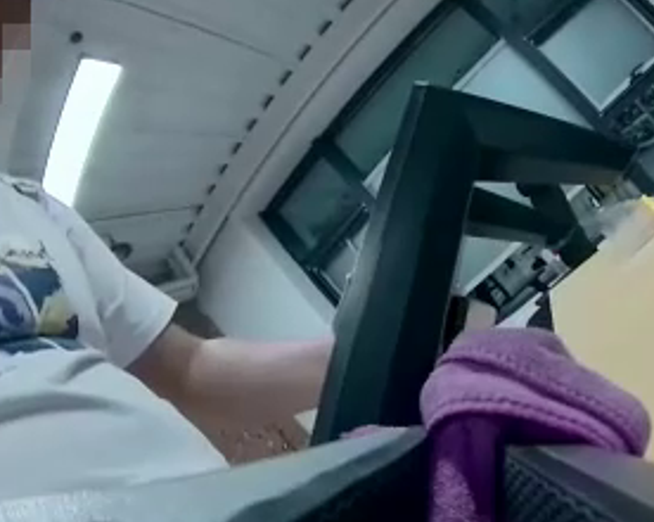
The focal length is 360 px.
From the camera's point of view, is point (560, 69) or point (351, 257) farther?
point (351, 257)

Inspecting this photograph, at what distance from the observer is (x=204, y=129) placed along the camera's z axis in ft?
8.443

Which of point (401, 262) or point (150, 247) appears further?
point (150, 247)

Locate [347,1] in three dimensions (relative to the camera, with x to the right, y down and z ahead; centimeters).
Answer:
(2.3, -178.3, 224.8)

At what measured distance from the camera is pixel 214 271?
354.5 centimetres

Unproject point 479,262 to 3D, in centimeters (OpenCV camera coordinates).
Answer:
(112.0, 0.8, 250.9)

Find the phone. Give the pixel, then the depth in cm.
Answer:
(406, 255), 13.0 cm

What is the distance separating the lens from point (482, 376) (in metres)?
0.092

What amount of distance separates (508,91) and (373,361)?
2.691 m

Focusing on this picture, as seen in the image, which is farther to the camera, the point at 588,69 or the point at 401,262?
the point at 588,69

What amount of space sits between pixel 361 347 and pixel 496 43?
2835 mm

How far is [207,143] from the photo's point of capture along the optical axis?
271.2cm

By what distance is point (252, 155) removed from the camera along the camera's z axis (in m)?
2.964

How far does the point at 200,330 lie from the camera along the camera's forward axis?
356.1cm

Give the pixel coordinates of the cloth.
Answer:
(489, 492)

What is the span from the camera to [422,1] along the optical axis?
2.220 meters

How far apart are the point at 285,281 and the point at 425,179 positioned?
9.868 ft

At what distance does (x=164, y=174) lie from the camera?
2679 millimetres

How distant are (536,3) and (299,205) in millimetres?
2530
